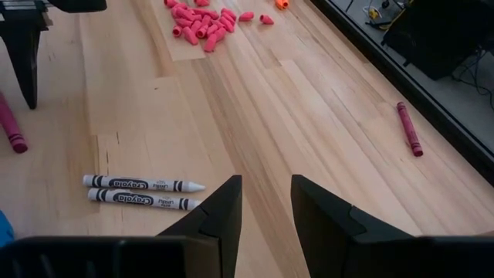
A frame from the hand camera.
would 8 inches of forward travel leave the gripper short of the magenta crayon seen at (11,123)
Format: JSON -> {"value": false}
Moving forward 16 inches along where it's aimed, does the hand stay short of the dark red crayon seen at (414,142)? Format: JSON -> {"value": false}
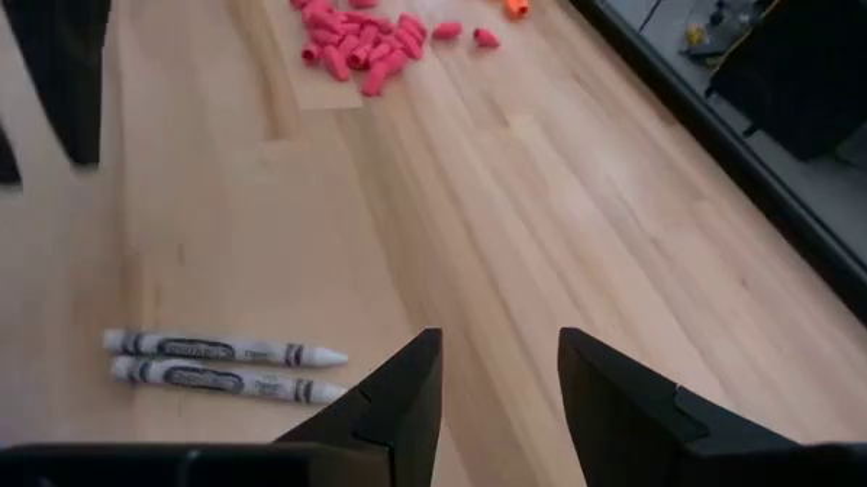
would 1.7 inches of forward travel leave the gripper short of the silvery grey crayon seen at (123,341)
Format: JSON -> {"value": true}
